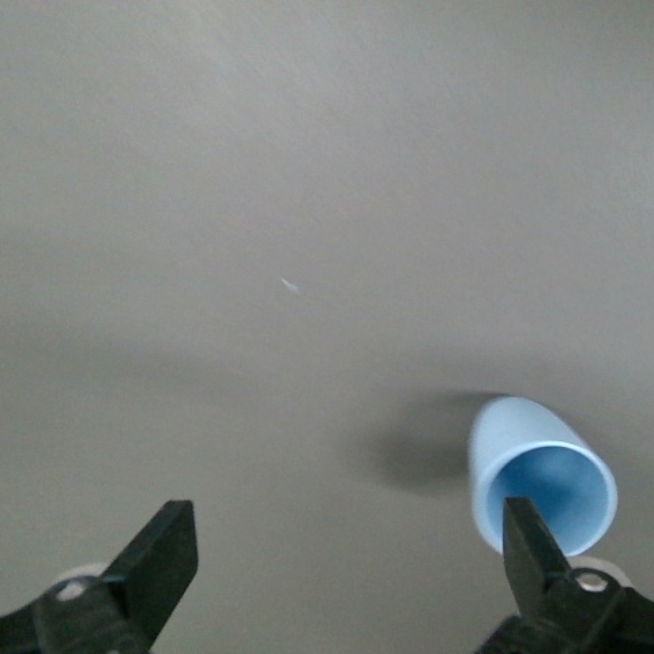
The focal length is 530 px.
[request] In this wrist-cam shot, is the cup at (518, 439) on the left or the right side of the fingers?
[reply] right
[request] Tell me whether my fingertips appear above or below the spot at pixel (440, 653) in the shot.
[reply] above
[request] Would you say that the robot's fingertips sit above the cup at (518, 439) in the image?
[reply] no
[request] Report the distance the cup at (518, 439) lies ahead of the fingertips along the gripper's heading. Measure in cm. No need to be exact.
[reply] 15
